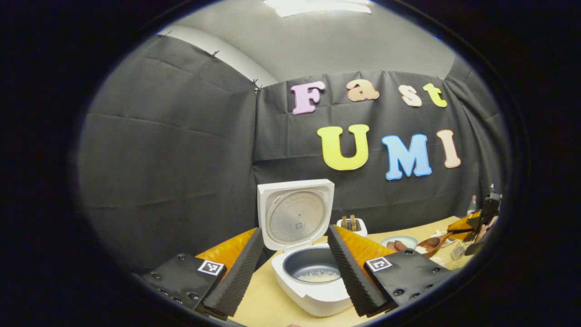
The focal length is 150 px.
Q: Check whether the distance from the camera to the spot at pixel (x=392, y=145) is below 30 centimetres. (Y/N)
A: N
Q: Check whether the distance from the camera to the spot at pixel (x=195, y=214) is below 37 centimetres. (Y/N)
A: N
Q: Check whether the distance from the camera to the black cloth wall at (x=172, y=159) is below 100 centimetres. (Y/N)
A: Y
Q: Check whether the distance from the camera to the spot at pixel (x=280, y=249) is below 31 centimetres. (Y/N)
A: N
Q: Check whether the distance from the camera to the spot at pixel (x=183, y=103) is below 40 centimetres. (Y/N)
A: N
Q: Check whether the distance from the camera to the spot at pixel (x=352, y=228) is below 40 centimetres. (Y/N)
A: N
